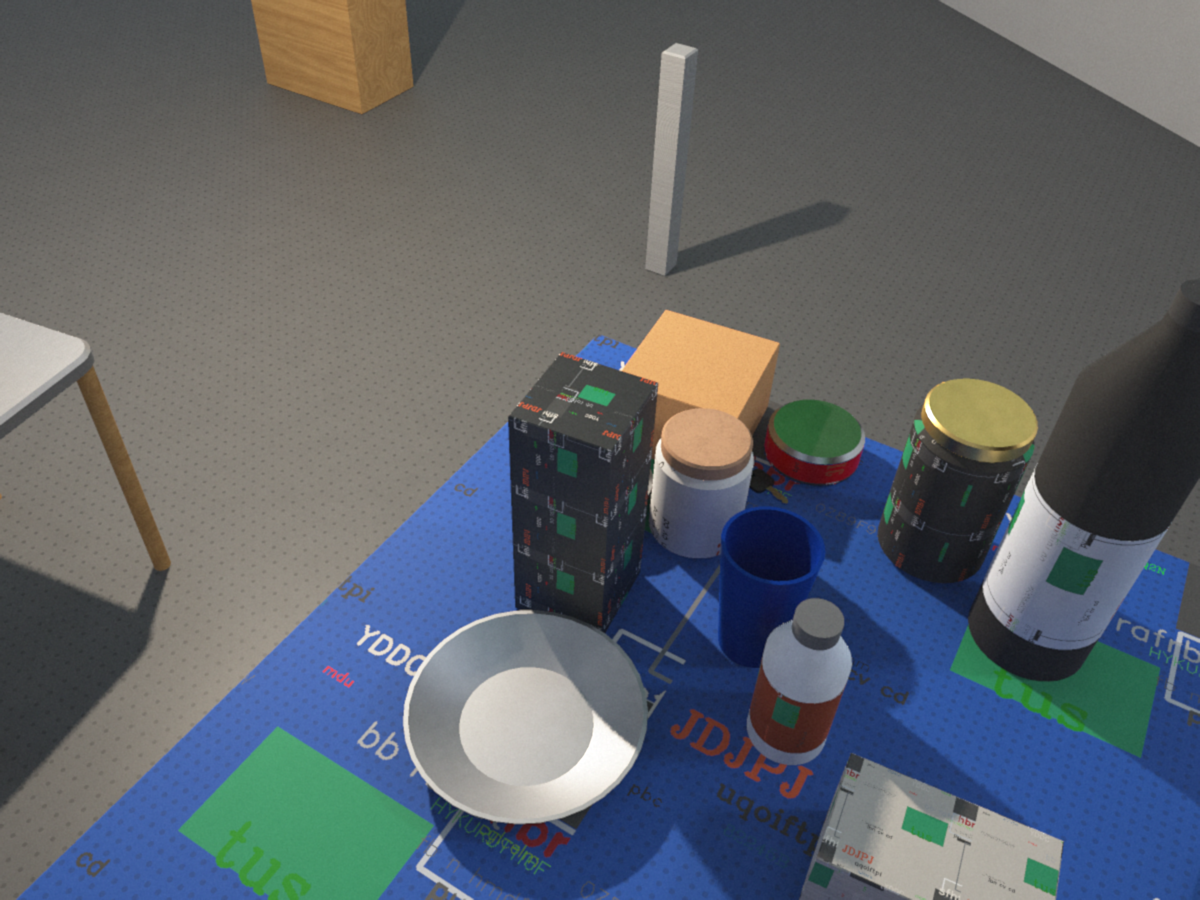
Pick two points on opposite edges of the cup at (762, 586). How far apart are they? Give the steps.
Actual size: about 6.2 cm
Opposite edges: (719, 585), (810, 588)
Size in the image = sqrt((810 - 719)^2 + (588 - 585)^2) = 91 px
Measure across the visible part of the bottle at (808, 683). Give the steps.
Actual size: about 5.3 cm
Opposite edges: (759, 670), (842, 692)
Size in the image = sqrt((842 - 759)^2 + (692 - 670)^2) = 86 px
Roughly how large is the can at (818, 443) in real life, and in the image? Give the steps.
Actual size: about 8.2 cm
Opposite edges: (767, 433), (861, 452)
Size in the image = sqrt((861 - 767)^2 + (452 - 433)^2) = 96 px
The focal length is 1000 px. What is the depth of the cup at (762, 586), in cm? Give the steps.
Depth = focal length * actual size / size in the image = 1000 * 6.2 / 91 = 68.1 cm
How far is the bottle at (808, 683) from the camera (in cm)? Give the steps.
Depth = focal length * actual size / size in the image = 1000 * 5.3 / 86 = 61.6 cm
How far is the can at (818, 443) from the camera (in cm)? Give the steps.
Depth = focal length * actual size / size in the image = 1000 * 8.2 / 96 = 85.4 cm
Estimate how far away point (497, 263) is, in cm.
243.7
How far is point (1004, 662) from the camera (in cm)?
73.7
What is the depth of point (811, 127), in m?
3.05
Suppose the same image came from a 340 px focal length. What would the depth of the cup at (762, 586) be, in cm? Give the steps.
Depth = focal length * actual size / size in the image = 340 * 6.2 / 91 = 23.2 cm
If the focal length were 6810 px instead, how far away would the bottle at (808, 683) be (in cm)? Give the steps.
Depth = focal length * actual size / size in the image = 6810 * 5.3 / 86 = 419.7 cm
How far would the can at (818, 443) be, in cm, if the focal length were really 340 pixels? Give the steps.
Depth = focal length * actual size / size in the image = 340 * 8.2 / 96 = 29.0 cm
